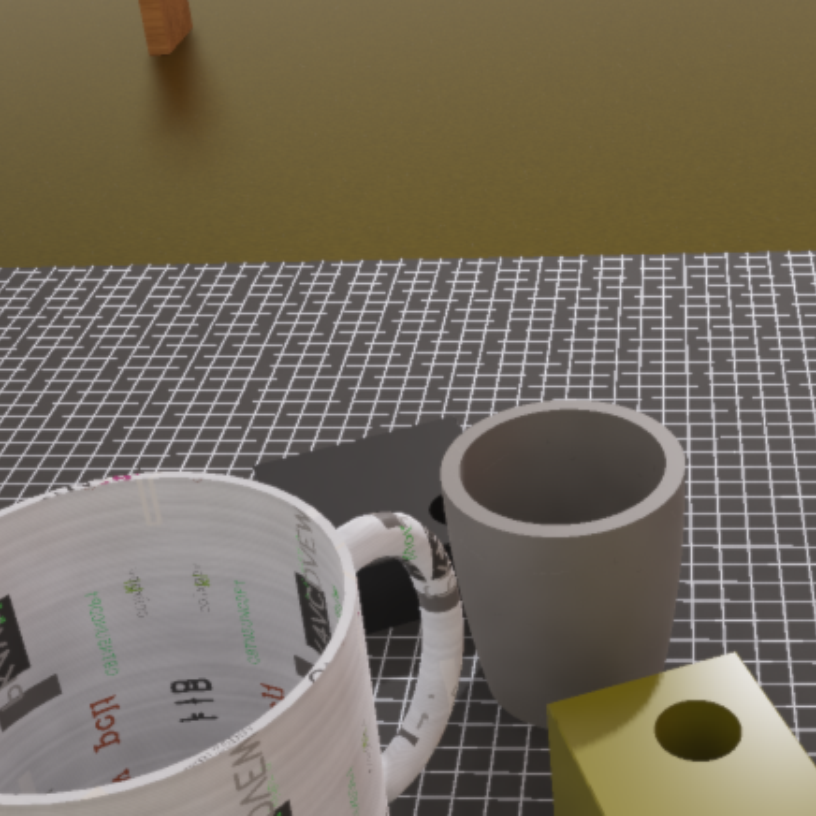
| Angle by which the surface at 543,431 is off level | 89° |
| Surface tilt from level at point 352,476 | 0° |
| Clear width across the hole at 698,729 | 2 cm |
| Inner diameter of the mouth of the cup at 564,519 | 5 cm |
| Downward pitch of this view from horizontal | 31° |
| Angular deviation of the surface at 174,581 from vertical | 0° |
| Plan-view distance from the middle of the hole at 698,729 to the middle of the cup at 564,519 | 7 cm |
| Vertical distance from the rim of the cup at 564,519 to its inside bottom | 7 cm |
